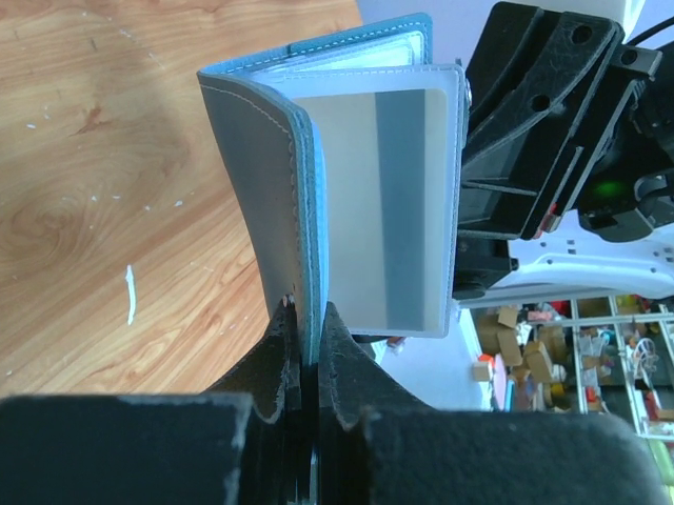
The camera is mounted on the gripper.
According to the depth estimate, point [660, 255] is 19 inches from the camera.
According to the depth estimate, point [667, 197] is 13 inches from the camera.
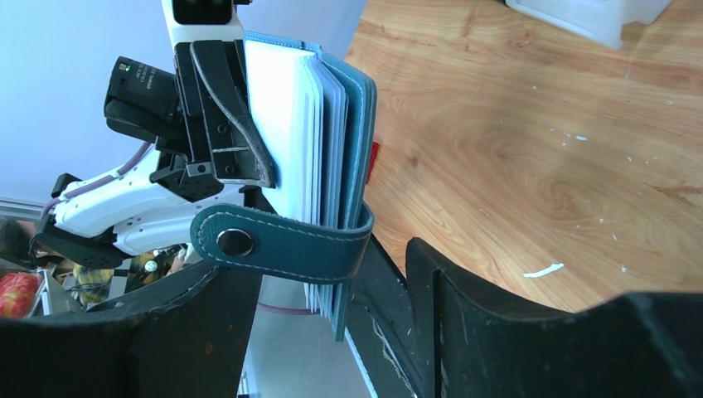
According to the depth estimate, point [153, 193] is 16 inches from the camera.
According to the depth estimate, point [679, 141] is 9 inches from the camera.
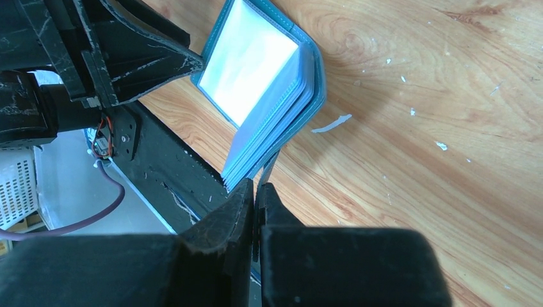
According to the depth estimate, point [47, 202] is 28 inches from the camera.
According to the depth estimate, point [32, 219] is 32 inches from the camera.
